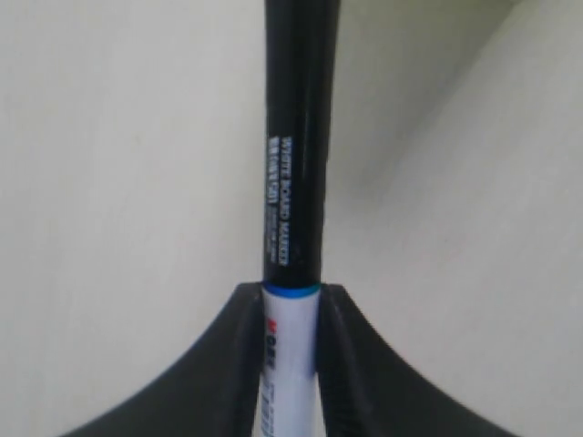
Range to pixel (267, 315)? Use centimeters.
Answer:
10.3 centimeters from the camera.
From where this photo was taken, how far away is pixel (318, 220)? Use centimeters.
Answer:
Roughly 9.7 centimeters from the viewpoint.
What's the z-distance of pixel (257, 233) from the camera? Use centimeters.
Answer:
Depth: 17.9 centimeters.
ok so pixel (572, 279) and pixel (299, 147), which one is further away from the camera in this shot
Answer:
I'd go with pixel (572, 279).
What's the depth of pixel (222, 337) in this frame? Use centimeters.
Answer:
That's 8.7 centimeters.
How far is it from pixel (267, 315) over to pixel (196, 139)? Use centimeters.
Answer:
I'd say 10.0 centimeters.
